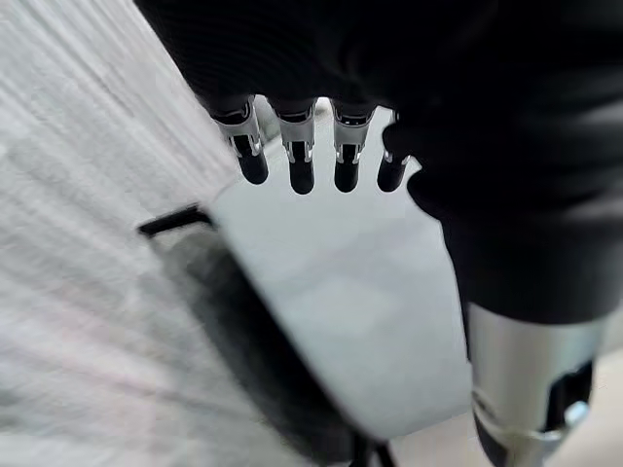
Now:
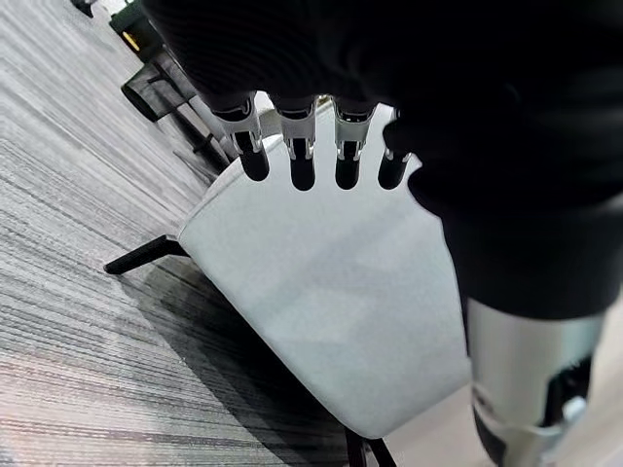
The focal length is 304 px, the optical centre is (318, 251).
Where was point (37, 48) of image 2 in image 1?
[103, 19]
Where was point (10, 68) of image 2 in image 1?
[74, 33]
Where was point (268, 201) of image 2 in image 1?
hidden
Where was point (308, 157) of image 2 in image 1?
on the gripper
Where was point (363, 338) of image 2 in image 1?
[382, 331]
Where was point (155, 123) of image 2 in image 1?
hidden
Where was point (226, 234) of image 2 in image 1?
[253, 206]
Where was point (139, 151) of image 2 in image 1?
[186, 127]
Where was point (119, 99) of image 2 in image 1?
[174, 77]
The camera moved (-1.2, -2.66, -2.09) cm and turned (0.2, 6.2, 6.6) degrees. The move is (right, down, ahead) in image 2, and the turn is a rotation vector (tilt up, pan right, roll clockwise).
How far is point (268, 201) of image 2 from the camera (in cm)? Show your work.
Same point in image 1: hidden, so can't triangulate
Estimated depth ≈ 46.0 cm
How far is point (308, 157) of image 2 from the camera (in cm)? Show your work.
Same point in image 1: it moves with the camera, so can't triangulate
Estimated depth ≈ 17.8 cm
